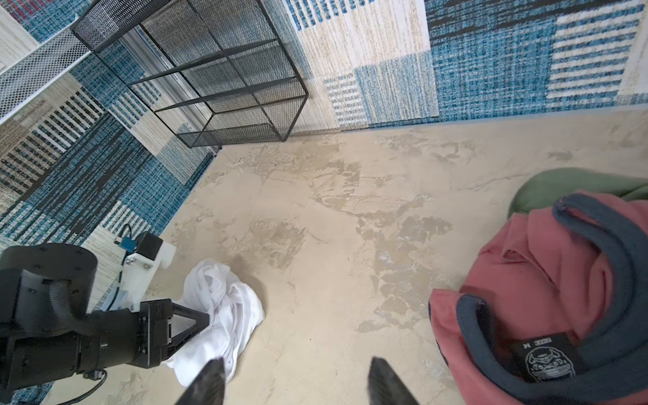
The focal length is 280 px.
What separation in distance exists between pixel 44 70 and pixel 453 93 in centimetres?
73.7

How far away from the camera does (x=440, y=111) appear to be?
20.42 inches

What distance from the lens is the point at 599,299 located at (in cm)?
20.4

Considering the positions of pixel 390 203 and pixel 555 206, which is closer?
pixel 555 206

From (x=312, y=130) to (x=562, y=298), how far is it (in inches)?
21.16

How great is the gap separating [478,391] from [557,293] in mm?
96

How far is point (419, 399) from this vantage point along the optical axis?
282 millimetres

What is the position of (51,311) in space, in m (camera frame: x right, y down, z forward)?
(-0.230, 0.086, 0.213)

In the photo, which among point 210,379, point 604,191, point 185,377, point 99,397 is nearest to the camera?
point 210,379

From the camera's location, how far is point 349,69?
52.8 centimetres

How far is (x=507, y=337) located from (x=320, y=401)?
19.9 cm

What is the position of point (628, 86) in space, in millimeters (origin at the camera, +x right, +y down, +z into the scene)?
(374, -133, 400)

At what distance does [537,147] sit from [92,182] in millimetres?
844

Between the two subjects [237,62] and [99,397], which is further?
[237,62]

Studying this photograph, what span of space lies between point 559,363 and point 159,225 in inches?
32.58

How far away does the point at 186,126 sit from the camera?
803 mm

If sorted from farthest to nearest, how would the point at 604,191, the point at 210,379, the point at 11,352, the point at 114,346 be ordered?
the point at 604,191 → the point at 114,346 → the point at 11,352 → the point at 210,379

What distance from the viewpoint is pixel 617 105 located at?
418 millimetres

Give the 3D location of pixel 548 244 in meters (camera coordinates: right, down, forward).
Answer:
(0.176, 0.032, 0.244)

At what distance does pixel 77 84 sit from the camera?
0.582 m

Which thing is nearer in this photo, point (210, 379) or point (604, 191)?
point (210, 379)

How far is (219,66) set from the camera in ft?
2.024

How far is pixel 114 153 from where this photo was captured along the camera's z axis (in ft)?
2.129
